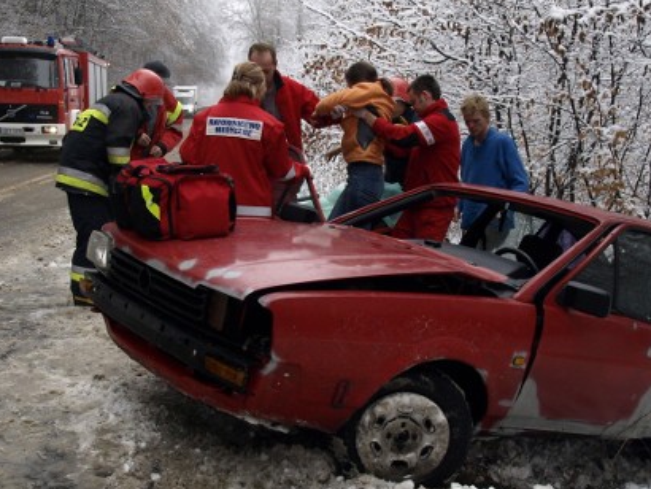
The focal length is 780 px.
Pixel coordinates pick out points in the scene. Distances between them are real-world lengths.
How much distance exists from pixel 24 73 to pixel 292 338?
15476 mm

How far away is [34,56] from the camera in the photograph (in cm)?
1664

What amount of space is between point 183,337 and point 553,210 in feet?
7.01

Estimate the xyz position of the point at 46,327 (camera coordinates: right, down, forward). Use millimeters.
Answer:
(-1899, 568, 5232)

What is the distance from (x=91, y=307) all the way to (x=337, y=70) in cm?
624

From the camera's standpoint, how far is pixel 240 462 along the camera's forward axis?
3.58 m

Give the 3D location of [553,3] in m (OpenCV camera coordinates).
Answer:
(2.20, -2.33, 7.72)

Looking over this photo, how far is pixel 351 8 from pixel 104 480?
7.70 metres

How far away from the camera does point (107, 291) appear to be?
385 cm

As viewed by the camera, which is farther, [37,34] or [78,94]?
[37,34]

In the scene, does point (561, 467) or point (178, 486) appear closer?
point (178, 486)

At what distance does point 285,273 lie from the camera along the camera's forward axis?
3234 millimetres

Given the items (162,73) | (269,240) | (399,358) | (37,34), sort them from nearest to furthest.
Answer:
1. (399,358)
2. (269,240)
3. (162,73)
4. (37,34)

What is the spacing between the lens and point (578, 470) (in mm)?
4309

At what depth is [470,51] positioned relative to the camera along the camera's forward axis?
8.55m

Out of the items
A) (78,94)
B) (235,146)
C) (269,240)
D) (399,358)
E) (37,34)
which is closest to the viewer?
(399,358)

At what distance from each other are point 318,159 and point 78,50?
7528 millimetres

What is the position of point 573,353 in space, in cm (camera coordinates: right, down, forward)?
(116, 51, 367)

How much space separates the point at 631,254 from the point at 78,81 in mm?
16005

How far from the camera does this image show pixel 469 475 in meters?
3.94

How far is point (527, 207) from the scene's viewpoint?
14.6 ft

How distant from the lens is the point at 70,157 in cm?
532
